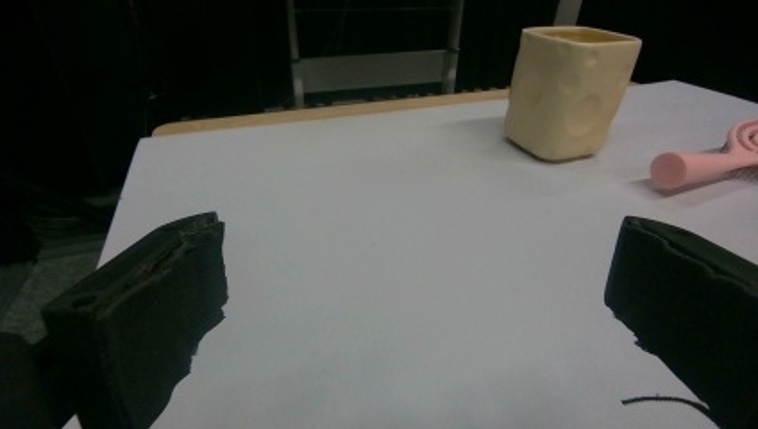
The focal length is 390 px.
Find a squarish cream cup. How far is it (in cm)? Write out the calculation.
Position in the image: (571, 90)
Edge pixels: (512, 82), (619, 105)
Apparent span = √((619 - 512)² + (105 - 82)²) = 109 px
Physical span ≈ 9.8 cm
Distance from the camera = focal length · physical span / apparent span = 390 · 9.8 / 109 = 35.1 cm
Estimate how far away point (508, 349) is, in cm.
20.0
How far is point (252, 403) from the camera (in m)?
0.17
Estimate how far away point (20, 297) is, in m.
1.04
